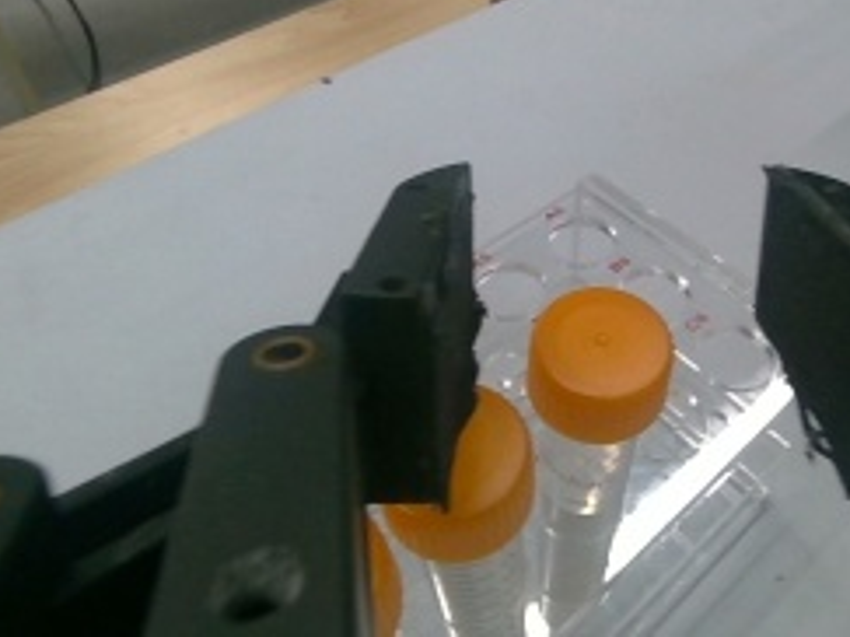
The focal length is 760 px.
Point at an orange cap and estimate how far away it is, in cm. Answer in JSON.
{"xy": [599, 334], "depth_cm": 10.9}
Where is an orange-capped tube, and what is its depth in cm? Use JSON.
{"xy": [463, 537], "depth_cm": 8.6}
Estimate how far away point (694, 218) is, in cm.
29.9
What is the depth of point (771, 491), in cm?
21.9
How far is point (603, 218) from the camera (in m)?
0.197
